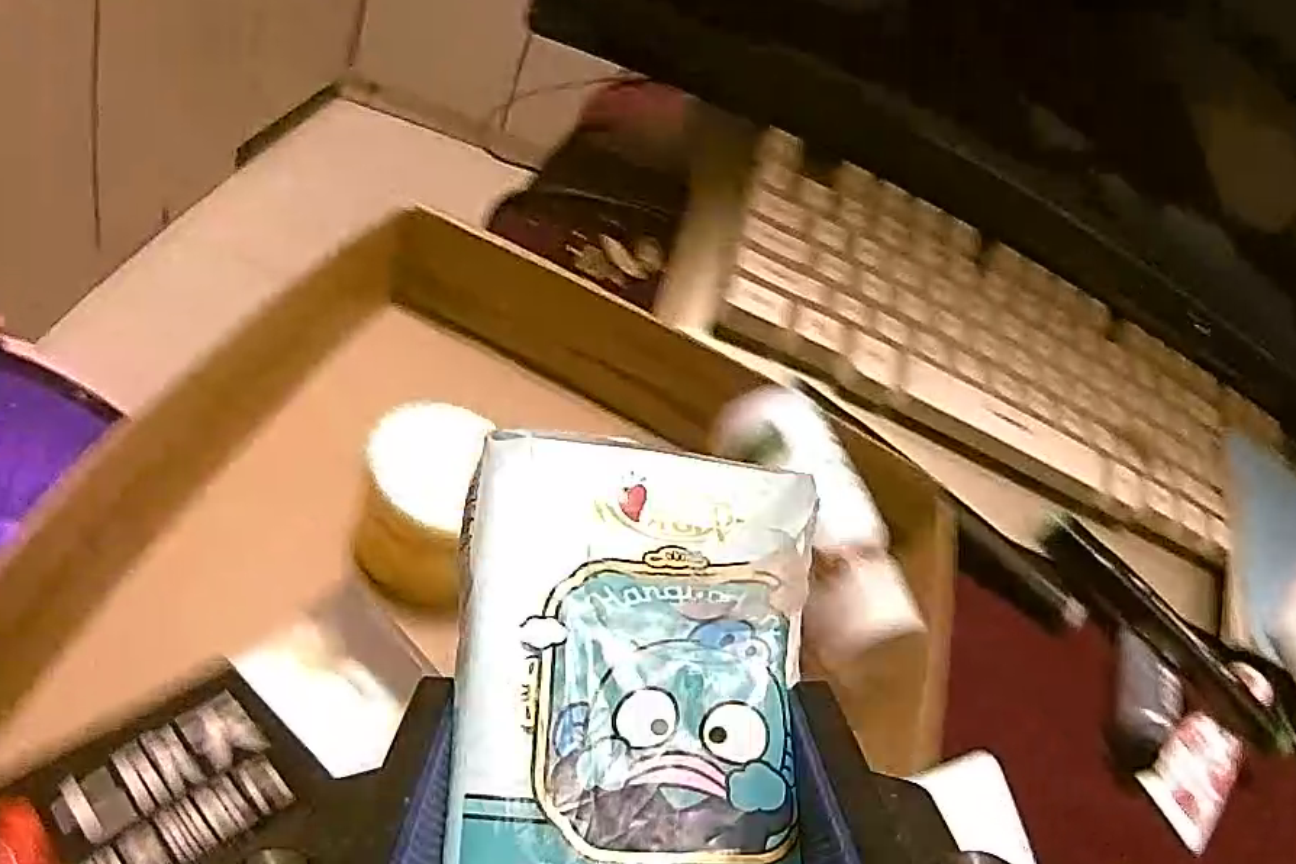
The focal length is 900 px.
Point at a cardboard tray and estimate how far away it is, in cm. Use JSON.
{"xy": [81, 550], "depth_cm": 17.9}
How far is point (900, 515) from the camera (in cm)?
28.2
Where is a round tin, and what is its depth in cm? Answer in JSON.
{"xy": [422, 506], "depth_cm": 19.8}
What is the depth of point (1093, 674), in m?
0.31
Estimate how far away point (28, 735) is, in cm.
16.6
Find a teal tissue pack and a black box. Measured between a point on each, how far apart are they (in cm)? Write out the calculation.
Teal tissue pack: at (632, 695), depth: about 11.1 cm
Black box: at (139, 811), depth: about 13.8 cm
Difference in the image plane: about 9.4 cm
Depth difference = 13.8 - 11.1 = 2.7 cm
Total distance = sqrt(difference in the image plane^2 + depth difference^2) = sqrt(9.4^2 + 2.7^2) = 9.8 cm
